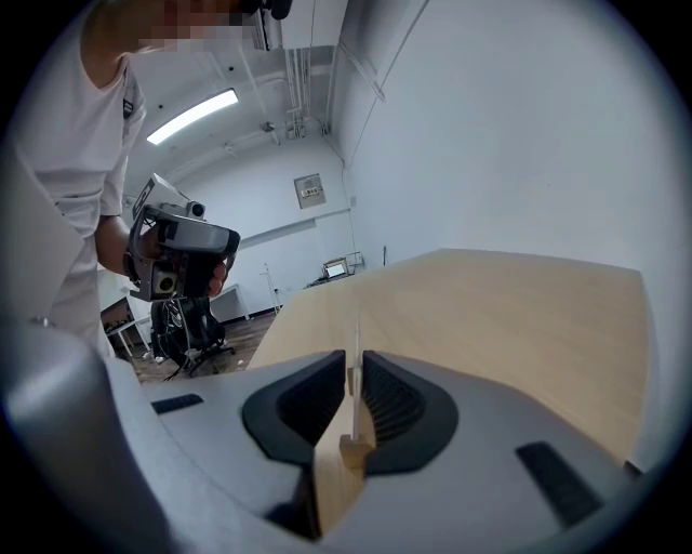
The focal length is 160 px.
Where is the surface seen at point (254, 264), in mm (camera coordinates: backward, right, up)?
(-2740, -1744, 165)

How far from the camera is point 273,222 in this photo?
2.600m

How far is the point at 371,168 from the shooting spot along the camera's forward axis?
1605 mm

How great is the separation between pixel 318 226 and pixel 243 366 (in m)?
2.338

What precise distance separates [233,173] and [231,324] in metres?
2.893

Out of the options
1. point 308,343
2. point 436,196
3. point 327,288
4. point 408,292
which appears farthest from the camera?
point 436,196

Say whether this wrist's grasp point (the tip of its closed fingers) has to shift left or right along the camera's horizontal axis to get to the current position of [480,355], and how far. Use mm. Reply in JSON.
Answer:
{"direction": "right", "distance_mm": 199}

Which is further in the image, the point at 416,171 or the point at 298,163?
the point at 298,163

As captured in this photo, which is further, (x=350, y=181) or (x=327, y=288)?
(x=350, y=181)

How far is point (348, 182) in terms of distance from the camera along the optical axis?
2505mm

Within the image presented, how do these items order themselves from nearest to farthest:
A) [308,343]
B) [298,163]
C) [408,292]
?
1. [308,343]
2. [408,292]
3. [298,163]

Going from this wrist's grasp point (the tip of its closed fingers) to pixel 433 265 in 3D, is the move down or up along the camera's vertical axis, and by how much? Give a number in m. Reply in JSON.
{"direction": "up", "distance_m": 0.088}

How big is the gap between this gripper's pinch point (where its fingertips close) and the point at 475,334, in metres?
0.259

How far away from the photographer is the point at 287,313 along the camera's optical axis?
0.564 meters

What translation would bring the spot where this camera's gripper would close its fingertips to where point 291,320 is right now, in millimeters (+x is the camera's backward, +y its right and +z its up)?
(-383, -178, -96)

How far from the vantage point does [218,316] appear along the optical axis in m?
2.779

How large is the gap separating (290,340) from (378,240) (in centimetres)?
184.9

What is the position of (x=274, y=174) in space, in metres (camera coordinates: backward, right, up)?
(-2.429, -1.313, 1.712)

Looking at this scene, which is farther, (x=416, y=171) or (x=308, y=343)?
(x=416, y=171)

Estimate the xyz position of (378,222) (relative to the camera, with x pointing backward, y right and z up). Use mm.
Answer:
(-1871, 344, 608)

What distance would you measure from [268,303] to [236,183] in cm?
230.3

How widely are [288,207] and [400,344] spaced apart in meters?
2.875

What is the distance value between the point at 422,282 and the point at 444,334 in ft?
0.930

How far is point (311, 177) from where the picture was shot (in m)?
2.537

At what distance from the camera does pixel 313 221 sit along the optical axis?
2.733m

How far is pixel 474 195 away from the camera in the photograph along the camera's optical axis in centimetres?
63.3

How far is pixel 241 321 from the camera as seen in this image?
9.387 feet
